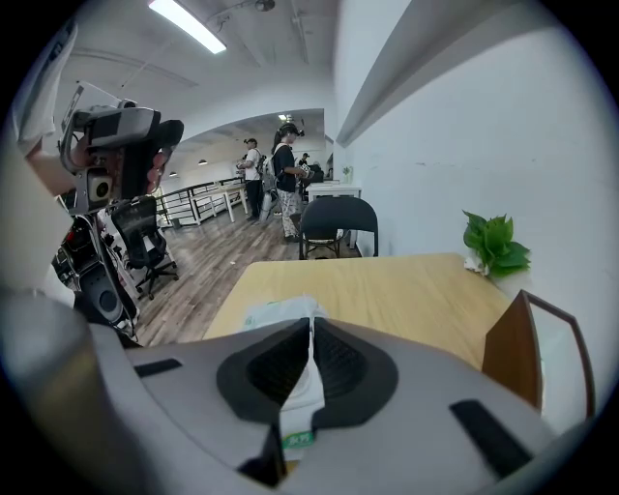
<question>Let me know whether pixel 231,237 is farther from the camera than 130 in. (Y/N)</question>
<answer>N</answer>
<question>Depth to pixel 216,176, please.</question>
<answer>409.6 cm</answer>
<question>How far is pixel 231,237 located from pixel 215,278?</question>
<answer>119.7 cm</answer>
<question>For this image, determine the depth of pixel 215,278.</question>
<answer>140.0 cm</answer>
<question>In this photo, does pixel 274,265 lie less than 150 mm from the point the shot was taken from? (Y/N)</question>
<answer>N</answer>
